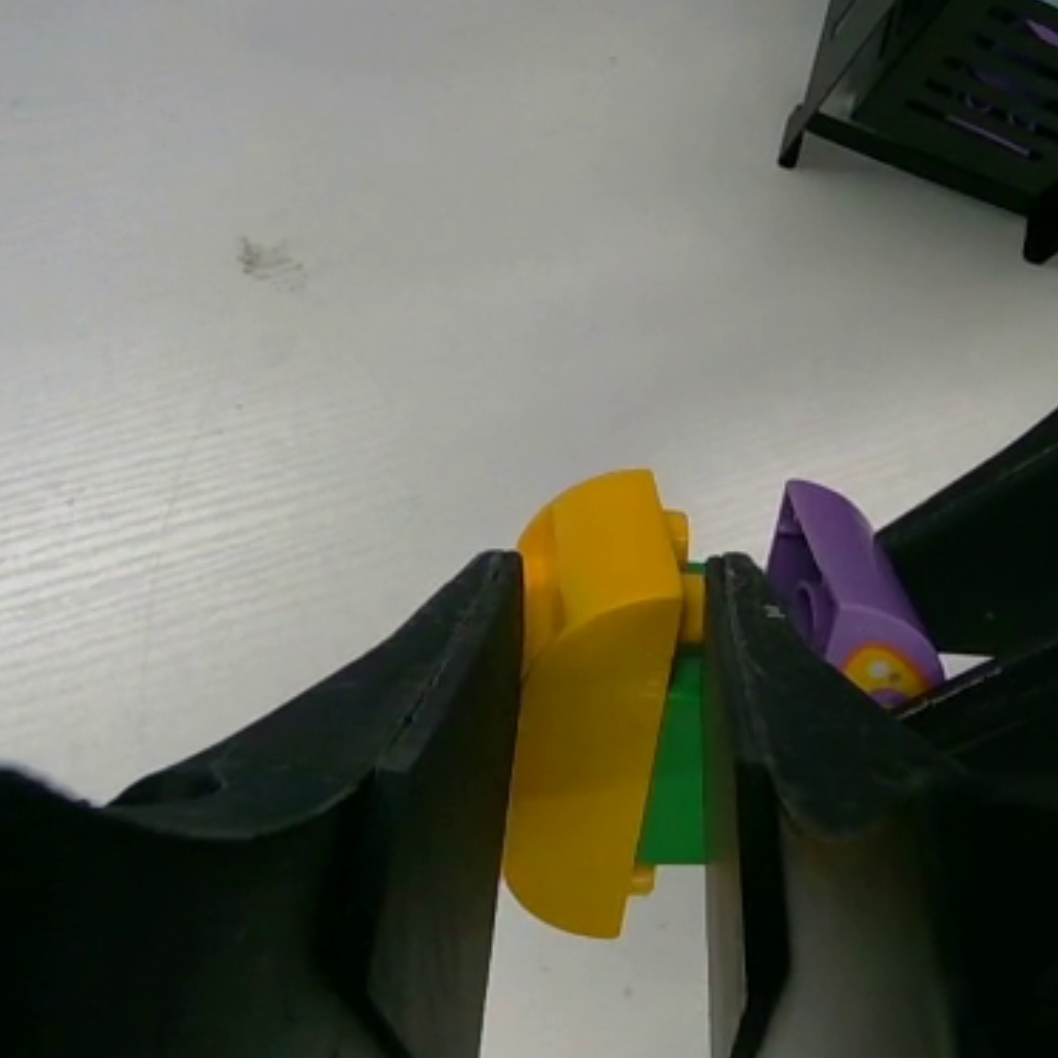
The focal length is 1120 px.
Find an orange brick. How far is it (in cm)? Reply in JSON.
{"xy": [592, 735], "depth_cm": 14.5}
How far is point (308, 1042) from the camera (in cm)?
6.4
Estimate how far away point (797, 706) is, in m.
0.092
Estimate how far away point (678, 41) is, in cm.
39.9
